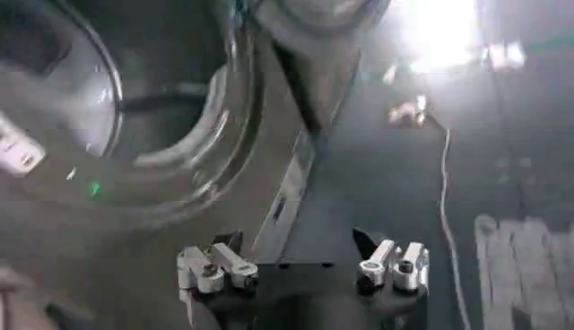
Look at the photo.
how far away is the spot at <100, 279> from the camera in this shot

38.6 centimeters

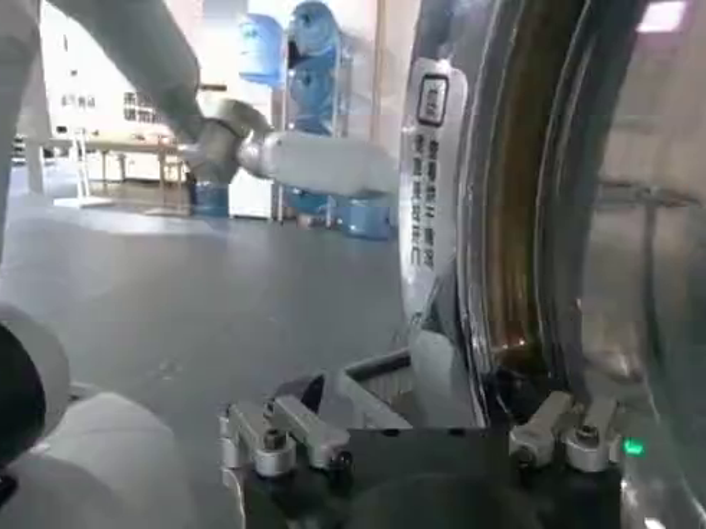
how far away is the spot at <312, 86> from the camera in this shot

349.4 centimeters

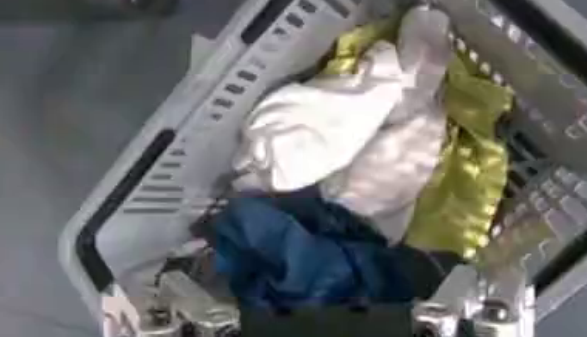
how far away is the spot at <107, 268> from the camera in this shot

48.0 centimeters

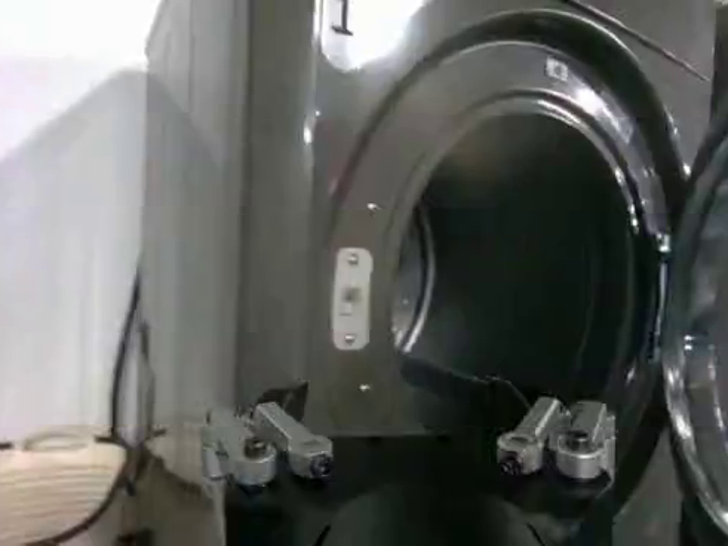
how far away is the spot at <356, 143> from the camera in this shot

39.2 centimeters

